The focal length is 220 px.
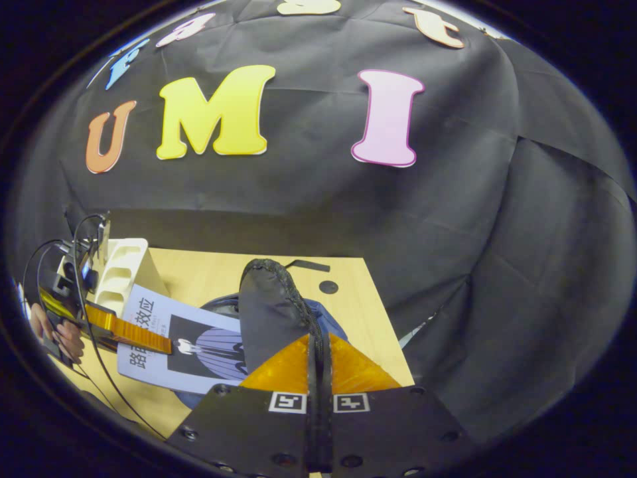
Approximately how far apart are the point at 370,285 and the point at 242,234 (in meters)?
0.429

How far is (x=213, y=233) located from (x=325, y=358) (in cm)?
64.4

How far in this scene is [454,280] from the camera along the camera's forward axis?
730 mm

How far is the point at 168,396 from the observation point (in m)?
0.236

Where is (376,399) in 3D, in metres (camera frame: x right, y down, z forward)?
(0.022, 0.066, 0.057)

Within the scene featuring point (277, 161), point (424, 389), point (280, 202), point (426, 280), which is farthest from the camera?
point (426, 280)

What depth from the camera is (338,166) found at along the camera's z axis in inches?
21.02

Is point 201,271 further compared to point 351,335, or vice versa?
point 201,271

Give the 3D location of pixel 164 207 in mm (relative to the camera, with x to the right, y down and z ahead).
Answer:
(-494, -130, 572)

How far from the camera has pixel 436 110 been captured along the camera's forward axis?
1.431 ft

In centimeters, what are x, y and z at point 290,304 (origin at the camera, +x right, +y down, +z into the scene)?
(-2.1, 5.7, 16.3)

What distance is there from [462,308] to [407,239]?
1.409 feet

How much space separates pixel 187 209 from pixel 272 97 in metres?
0.438

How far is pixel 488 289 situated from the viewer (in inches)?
23.56

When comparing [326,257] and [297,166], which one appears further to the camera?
[326,257]

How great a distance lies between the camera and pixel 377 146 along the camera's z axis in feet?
1.644

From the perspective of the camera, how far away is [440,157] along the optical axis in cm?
51.3

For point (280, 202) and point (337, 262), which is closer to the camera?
point (280, 202)

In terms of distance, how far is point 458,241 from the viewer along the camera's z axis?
64.7cm

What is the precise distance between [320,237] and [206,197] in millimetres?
374

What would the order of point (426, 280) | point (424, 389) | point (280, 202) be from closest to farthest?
point (424, 389), point (280, 202), point (426, 280)

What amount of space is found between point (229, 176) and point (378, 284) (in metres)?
0.643

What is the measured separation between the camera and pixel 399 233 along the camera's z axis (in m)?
0.651
